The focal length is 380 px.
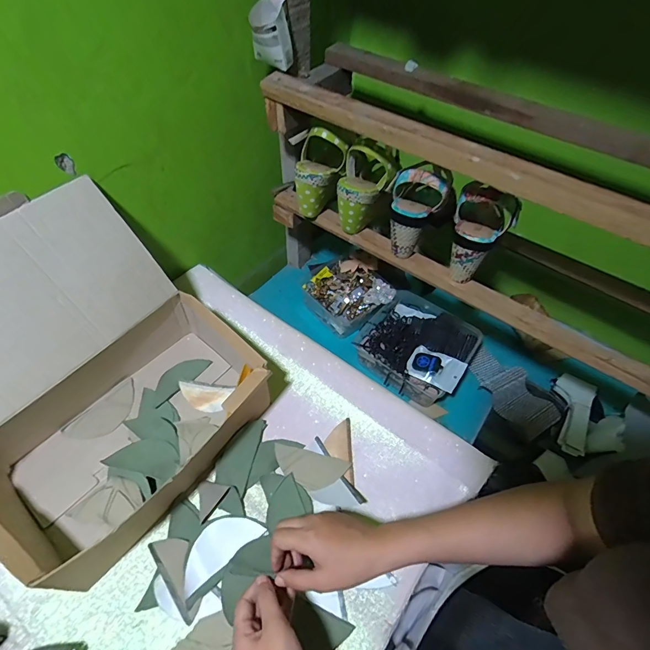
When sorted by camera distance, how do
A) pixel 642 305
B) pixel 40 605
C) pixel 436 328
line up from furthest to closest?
pixel 436 328 → pixel 642 305 → pixel 40 605

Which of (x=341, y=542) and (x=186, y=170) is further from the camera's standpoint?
(x=186, y=170)

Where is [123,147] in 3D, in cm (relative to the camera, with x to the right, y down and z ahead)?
(-27.5, -24.3, 52.0)

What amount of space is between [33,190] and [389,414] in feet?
1.80

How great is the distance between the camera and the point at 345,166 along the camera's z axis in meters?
0.63

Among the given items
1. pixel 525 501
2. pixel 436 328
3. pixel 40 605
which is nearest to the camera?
pixel 525 501

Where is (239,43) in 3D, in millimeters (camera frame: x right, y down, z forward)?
(-127, -420, 569)

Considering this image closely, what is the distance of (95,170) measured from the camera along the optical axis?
511mm

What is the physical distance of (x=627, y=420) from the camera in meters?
0.61

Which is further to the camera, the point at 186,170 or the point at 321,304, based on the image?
the point at 321,304

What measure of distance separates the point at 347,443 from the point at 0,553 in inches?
15.60

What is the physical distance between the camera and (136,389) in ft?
1.93

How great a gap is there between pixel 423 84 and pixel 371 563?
0.64 meters

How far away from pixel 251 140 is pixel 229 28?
0.17m

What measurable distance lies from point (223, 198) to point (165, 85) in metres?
0.21

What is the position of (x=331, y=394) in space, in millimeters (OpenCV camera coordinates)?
(10, 108, 597)

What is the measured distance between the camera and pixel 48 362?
0.48m

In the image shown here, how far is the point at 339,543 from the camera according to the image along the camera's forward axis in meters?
0.38

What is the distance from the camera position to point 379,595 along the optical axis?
0.46 m

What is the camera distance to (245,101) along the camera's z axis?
64.6 cm

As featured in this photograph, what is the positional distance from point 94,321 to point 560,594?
0.55 m

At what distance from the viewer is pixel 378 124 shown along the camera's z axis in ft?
1.64

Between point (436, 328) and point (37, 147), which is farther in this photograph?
point (436, 328)
